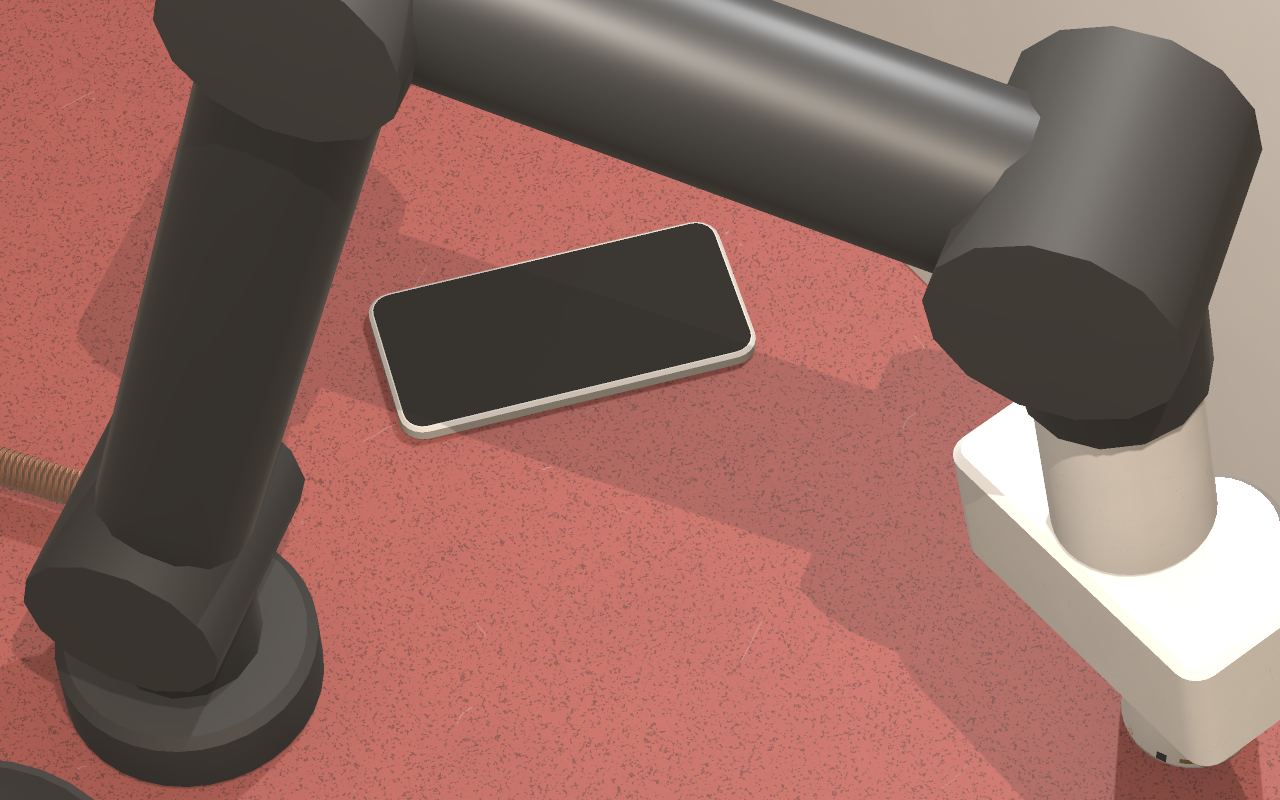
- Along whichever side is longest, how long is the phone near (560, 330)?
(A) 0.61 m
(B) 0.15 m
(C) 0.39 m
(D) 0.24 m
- (B)
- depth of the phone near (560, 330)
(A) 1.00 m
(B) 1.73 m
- (B)
